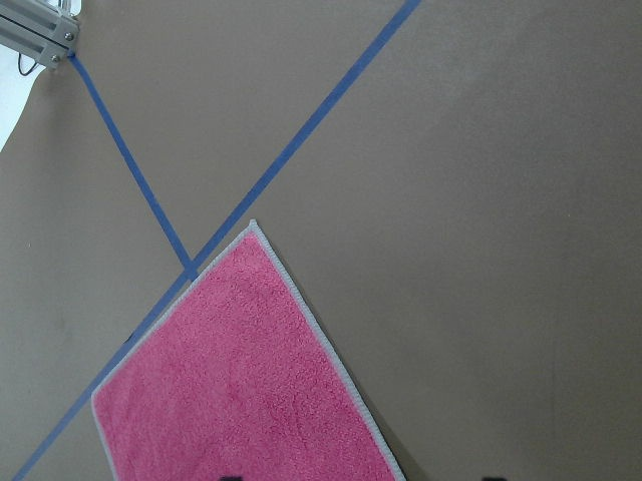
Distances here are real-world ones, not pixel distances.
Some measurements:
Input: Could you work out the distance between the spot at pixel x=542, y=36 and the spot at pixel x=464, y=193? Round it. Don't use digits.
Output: Ten centimetres
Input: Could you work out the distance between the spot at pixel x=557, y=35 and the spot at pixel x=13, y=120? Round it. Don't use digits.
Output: Sixty-seven centimetres
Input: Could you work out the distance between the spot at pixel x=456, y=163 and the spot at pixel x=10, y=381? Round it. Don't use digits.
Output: Fifty-five centimetres
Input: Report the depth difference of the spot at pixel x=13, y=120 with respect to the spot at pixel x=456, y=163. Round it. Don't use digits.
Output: Thirty-six centimetres
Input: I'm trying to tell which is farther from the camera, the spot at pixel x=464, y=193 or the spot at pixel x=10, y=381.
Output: The spot at pixel x=10, y=381
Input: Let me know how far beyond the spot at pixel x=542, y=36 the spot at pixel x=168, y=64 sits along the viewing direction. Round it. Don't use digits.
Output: Nineteen centimetres
